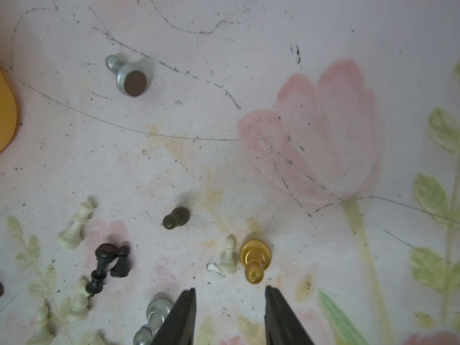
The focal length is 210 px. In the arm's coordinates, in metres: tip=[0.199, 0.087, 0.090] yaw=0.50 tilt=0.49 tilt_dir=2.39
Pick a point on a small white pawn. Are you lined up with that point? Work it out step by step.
Small white pawn: pixel (229, 256)
Going straight down, the gripper lands at: (242, 249)
Gap right in the image: about -0.011 m
Gap up in the image: about -0.006 m
Image right, in the arm's axes = (cos(yaw), sin(yaw)) = (cos(0.50), sin(0.50)) = (0.878, 0.479)
Image up, in the arm's axes = (-sin(yaw), cos(yaw)) = (-0.479, 0.878)
Move = gap right * image right + gap up * image up = -0.011 * (0.878, 0.479) + (-0.006) * (-0.479, 0.878) = (-0.007, -0.011) m
Target = tip + move = (0.199, 0.087) + (-0.007, -0.011) = (0.192, 0.076) m
Distance to move = sqrt((-0.007)^2 + (-0.011)^2) = 0.013 m
Lined up (within 0.02 m)? 0.013 < 0.02, so yes
